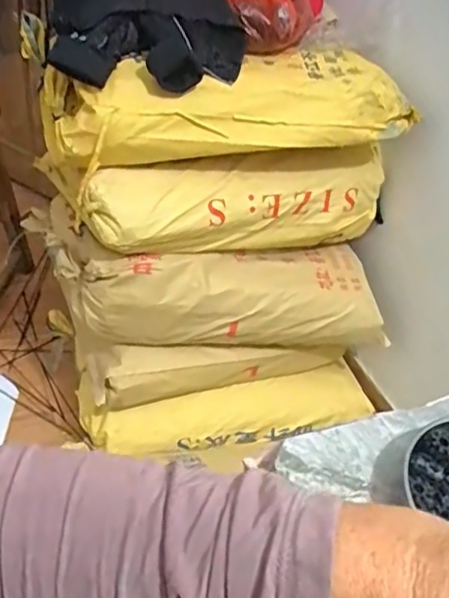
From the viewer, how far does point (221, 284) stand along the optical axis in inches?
44.52

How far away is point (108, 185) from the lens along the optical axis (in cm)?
99.0

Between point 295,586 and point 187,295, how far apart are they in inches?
35.72

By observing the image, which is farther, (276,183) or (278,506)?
(276,183)

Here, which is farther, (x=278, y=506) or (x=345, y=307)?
(x=345, y=307)

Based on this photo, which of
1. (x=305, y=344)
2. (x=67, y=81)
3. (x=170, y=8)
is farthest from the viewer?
(x=305, y=344)

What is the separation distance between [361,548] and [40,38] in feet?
4.093

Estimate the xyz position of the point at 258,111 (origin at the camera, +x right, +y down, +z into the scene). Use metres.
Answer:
(0.057, -0.316, 1.005)

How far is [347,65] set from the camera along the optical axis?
1.123 metres

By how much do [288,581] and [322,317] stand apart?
3.366 ft

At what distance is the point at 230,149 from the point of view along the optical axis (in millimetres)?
1027

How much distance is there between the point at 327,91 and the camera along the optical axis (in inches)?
41.72

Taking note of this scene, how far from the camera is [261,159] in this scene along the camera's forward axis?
3.639 ft

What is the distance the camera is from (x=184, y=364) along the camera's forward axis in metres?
1.219

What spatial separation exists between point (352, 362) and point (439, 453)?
123.1cm

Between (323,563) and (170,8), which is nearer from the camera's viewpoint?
(323,563)

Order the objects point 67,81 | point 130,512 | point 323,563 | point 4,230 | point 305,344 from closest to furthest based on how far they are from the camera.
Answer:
point 323,563 < point 130,512 < point 67,81 < point 305,344 < point 4,230

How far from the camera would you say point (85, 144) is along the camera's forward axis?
0.955 m

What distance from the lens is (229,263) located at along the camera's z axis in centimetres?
116.9

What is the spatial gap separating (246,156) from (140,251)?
0.870 ft

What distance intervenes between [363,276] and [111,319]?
0.548 m

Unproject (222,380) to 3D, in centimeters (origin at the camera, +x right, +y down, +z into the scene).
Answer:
(-0.5, 17.6, 130.1)

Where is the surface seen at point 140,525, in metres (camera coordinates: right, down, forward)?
(-0.031, 0.085, 0.226)
